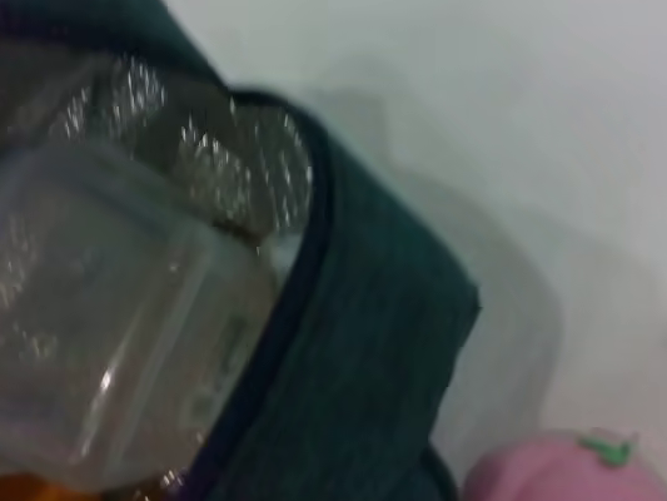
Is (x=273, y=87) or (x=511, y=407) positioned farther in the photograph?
(x=273, y=87)

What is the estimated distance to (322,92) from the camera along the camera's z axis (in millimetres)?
351

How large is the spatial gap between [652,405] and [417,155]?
0.438 ft

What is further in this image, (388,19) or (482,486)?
(388,19)

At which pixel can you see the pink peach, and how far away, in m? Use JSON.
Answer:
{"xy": [572, 497], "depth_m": 0.207}

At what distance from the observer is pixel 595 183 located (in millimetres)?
291

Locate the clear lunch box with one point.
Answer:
(79,323)

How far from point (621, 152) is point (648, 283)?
2.21 inches

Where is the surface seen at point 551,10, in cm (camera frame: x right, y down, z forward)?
(9.5, -10.5, 33.4)

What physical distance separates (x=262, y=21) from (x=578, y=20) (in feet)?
0.499

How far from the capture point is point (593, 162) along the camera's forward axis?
0.970 feet

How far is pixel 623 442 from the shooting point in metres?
0.247

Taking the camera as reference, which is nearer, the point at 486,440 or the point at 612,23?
the point at 486,440

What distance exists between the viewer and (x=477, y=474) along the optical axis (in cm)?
23.0

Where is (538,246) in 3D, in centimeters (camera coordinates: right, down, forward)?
(7.7, -0.2, 28.6)

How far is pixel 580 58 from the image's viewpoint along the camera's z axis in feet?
1.047

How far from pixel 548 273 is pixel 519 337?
0.027 m

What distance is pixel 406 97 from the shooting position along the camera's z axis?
13.22 inches

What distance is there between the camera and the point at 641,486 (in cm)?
20.8
